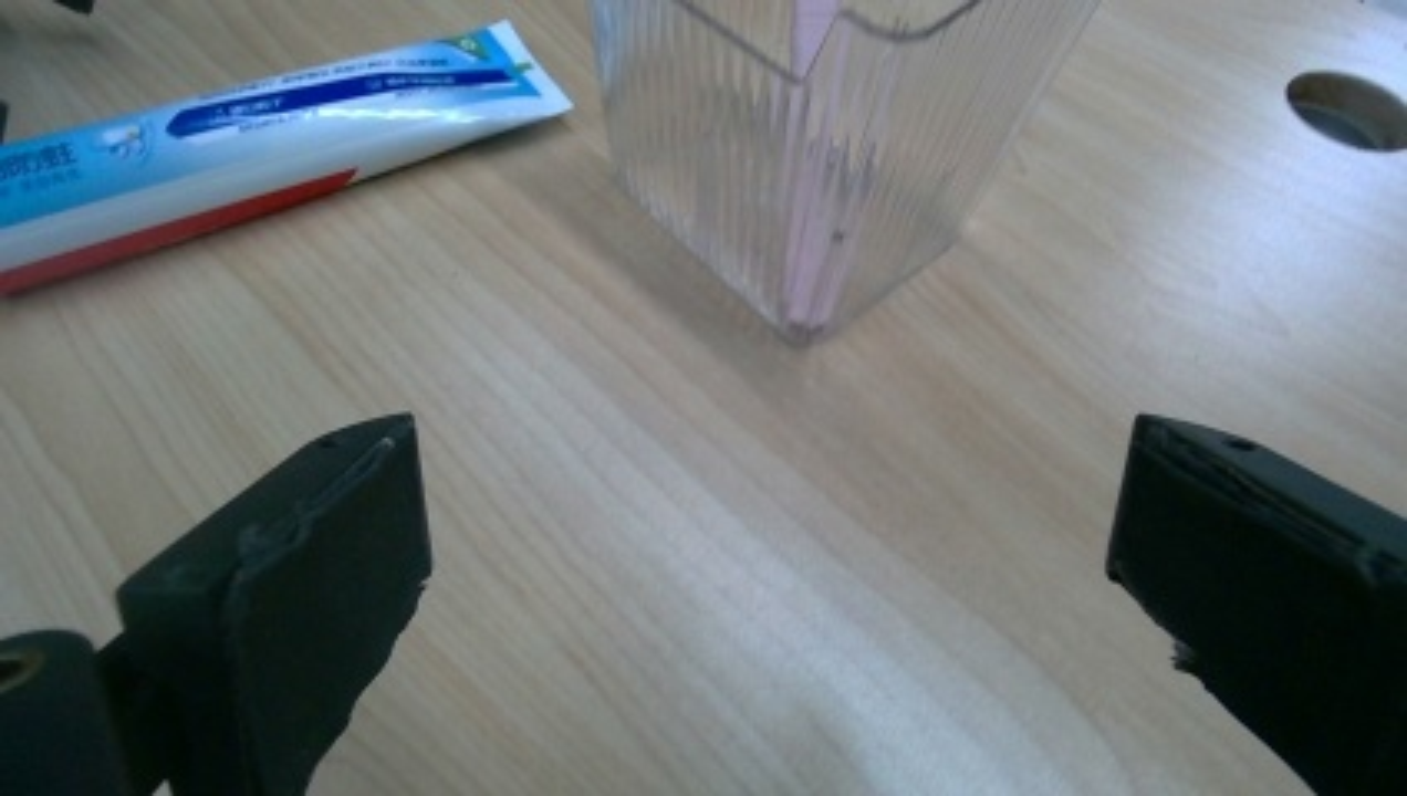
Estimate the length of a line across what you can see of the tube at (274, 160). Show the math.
Real size ~ 3.8 cm
Endpoints: (250, 85), (288, 205)
Size in the image = sqrt((288 - 250)**2 + (205 - 85)**2) = 126 px
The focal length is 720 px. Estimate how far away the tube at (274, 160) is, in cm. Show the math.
Depth = focal length * real size / size in the image = 720 * 3.8 / 126 = 21.7 cm
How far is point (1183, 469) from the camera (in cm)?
7.3
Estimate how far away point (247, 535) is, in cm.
6.2
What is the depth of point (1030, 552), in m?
0.190
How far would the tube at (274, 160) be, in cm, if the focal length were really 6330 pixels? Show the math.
Depth = focal length * real size / size in the image = 6330 * 3.8 / 126 = 190.9 cm
